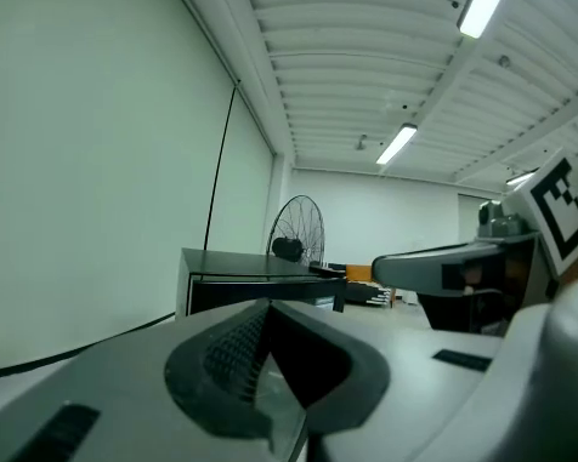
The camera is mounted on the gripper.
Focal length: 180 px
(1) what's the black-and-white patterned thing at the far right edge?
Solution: a square printed marker tag
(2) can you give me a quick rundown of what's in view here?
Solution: it's a low view across a pale surface in a bright, mostly white room, with dark gripper jaws at the bottom. there's a dark boxy piece of furniture with a round wire fan behind it, and some grey and black equipment on the right with a black-and-white marker. a ribbed white ceiling with strip lights runs overhead.
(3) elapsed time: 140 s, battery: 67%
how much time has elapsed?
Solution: 140 s have elapsed.
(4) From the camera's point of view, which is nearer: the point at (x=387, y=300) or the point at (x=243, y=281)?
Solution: the point at (x=243, y=281)
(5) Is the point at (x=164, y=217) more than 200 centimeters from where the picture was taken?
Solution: no
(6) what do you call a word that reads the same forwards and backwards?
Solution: it's called a palindrome.
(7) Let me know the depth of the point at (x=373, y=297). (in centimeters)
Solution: 341 centimeters
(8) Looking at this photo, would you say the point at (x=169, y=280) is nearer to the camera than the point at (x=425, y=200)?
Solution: yes
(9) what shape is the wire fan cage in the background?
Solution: it's round, though it looks like a narrow oval from this angle.
